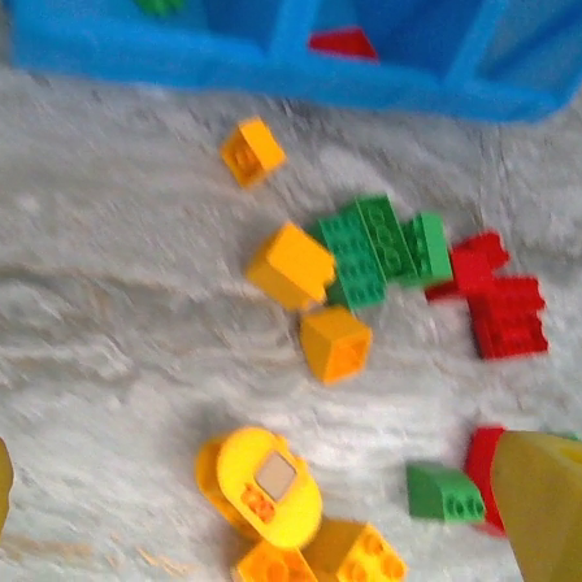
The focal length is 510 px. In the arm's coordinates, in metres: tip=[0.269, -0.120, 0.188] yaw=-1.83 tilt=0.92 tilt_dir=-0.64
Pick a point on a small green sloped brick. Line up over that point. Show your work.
Small green sloped brick: at (424, 231)
Where the gripper would land: (84, 472)
Offset right in the image: about 0.208 m
Offset up in the image: about 0.157 m
Image right, in the arm's axes = (cos(yaw), sin(yaw)) = (cos(-1.83), sin(-1.83)) = (-0.256, -0.967)
Image up, in the arm's axes = (-sin(yaw), cos(yaw)) = (0.967, -0.256)
Move = offset right * image right + offset up * image up = 0.208 * (-0.256, -0.967) + 0.157 * (0.967, -0.256) = (0.099, -0.241) m
New position = tip + move = (0.269, -0.120) + (0.099, -0.241) = (0.368, -0.361) m
Distance to move = sqrt(0.099^2 + (-0.241)^2) = 0.261 m
Already lined up (within 0.02 m)? 0.261 >= 0.02, so no
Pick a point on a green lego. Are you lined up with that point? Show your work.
Green lego: at (444, 494)
Where the gripper would land: (84, 472)
Offset right in the image: about 0.201 m
Offset up in the image: about -0.011 m
Image right, in the arm's axes = (cos(yaw), sin(yaw)) = (cos(-1.83), sin(-1.83)) = (-0.256, -0.967)
Image up, in the arm's axes = (-sin(yaw), cos(yaw)) = (0.967, -0.256)
Move = offset right * image right + offset up * image up = 0.201 * (-0.256, -0.967) + (-0.011) * (0.967, -0.256) = (-0.062, -0.192) m
New position = tip + move = (0.269, -0.120) + (-0.062, -0.192) = (0.207, -0.312) m
Distance to move = sqrt((-0.062)^2 + (-0.192)^2) = 0.202 m
Lined up (within 0.02 m)? 0.202 >= 0.02, so no
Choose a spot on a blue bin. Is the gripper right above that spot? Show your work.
Blue bin: at (464, 30)
Where the gripper would land: (84, 472)
Offset right in the image: about 0.212 m
Offset up in the image: about 0.290 m
Image right, in the arm's axes = (cos(yaw), sin(yaw)) = (cos(-1.83), sin(-1.83)) = (-0.256, -0.967)
Image up, in the arm's axes = (-sin(yaw), cos(yaw)) = (0.967, -0.256)
Move = offset right * image right + offset up * image up = 0.212 * (-0.256, -0.967) + 0.290 * (0.967, -0.256) = (0.226, -0.279) m
New position = tip + move = (0.269, -0.120) + (0.226, -0.279) = (0.495, -0.399) m
Distance to move = sqrt(0.226^2 + (-0.279)^2) = 0.359 m
Lined up (within 0.02 m)? 0.359 >= 0.02, so no
